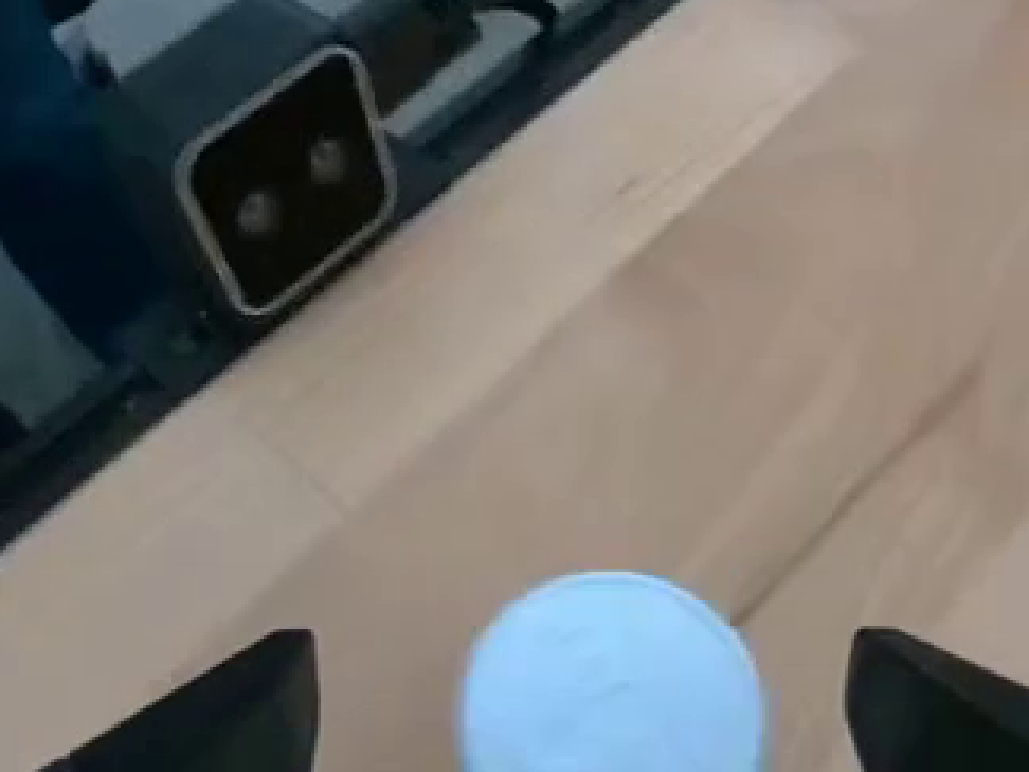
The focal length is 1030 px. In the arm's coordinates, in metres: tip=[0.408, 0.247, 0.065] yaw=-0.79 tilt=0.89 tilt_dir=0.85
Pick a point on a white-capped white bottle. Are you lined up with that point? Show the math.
White-capped white bottle: at (611, 722)
Where the gripper would land if lowered straight down: (578, 670)
Offset right in the image ~ 0.004 m
Offset up in the image ~ -0.005 m
Image right, in the arm's axes = (cos(yaw), sin(yaw)) = (cos(-0.79), sin(-0.79)) = (0.704, -0.710)
Image up, in the arm's axes = (-sin(yaw), cos(yaw)) = (0.710, 0.704)
Move = offset right * image right + offset up * image up = 0.004 * (0.704, -0.710) + (-0.005) * (0.710, 0.704) = (-0.001, -0.006) m
Target = tip + move = (0.408, 0.247) + (-0.001, -0.006) = (0.407, 0.241) m
Length of the move = sqrt((-0.001)**2 + (-0.006)**2) = 0.006 m
Lined up (within 0.02 m)? 0.006 < 0.02, so yes
